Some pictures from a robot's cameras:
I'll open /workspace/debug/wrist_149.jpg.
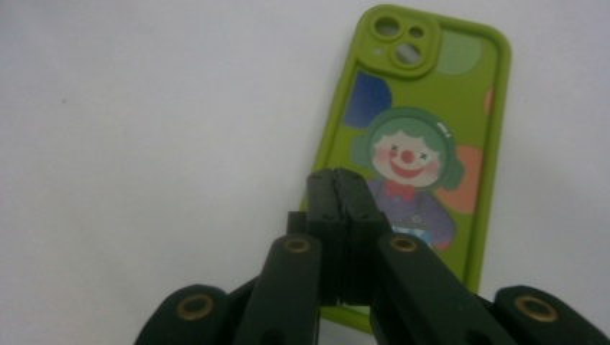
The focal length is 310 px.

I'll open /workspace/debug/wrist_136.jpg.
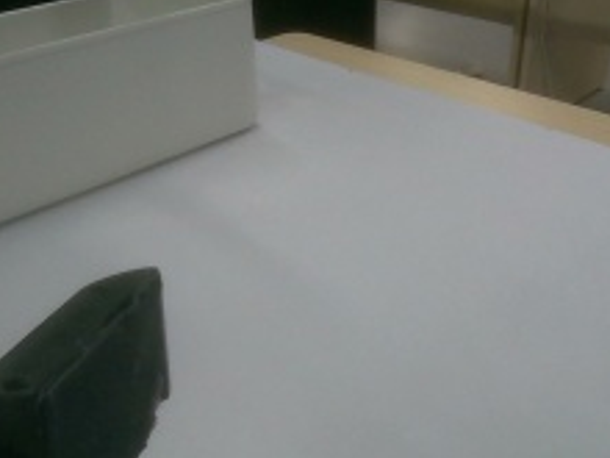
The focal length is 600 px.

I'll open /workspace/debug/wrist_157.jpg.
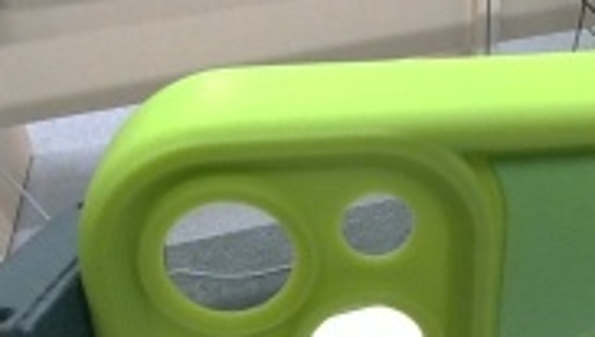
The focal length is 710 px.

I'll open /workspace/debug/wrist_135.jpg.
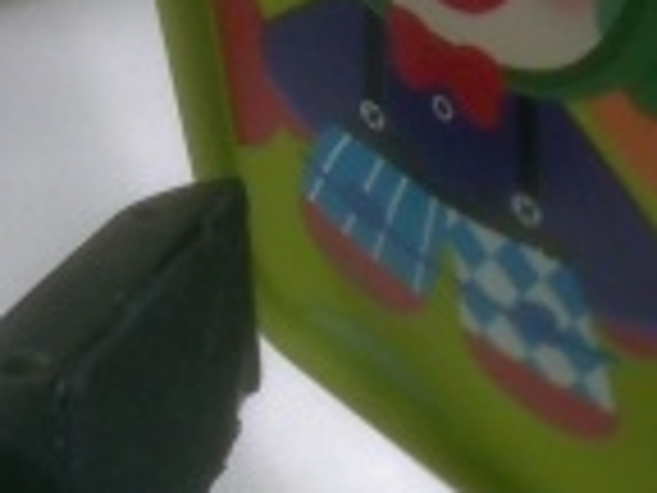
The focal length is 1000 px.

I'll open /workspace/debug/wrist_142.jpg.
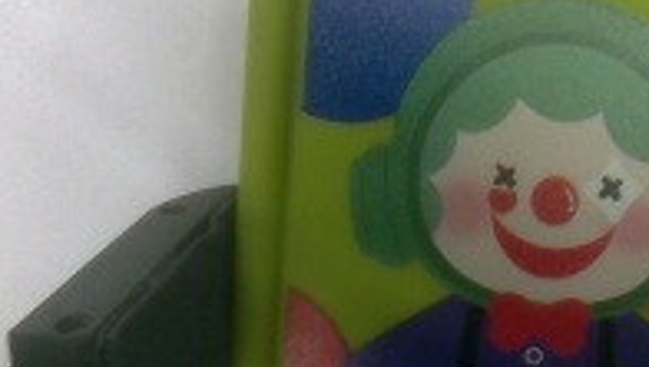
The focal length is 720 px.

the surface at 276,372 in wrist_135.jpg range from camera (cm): 21
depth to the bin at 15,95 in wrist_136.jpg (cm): 34
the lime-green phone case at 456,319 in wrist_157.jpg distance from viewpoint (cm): 7
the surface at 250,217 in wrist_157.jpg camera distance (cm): 176
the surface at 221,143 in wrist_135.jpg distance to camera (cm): 15
